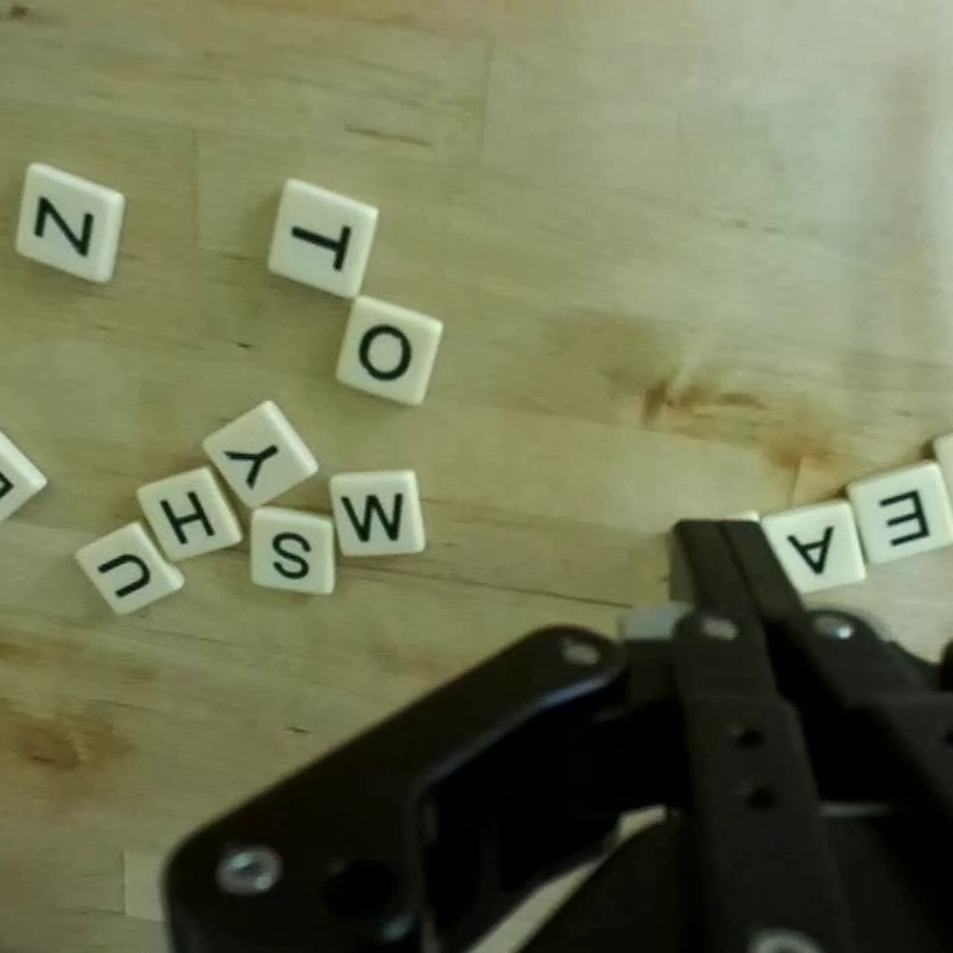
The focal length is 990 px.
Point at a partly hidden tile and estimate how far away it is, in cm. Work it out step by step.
Location: (124, 562)
Edge pixels: (106, 536), (154, 601)
Size in pixels = sqrt((154 - 106)^2 + (601 - 536)^2) = 81 px
Real size: about 1.8 cm
Depth = focal length * real size / size in pixels = 990 * 1.8 / 81 = 22.0 cm
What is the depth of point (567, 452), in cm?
21.1
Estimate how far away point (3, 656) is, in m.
0.246
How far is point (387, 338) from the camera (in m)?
0.201
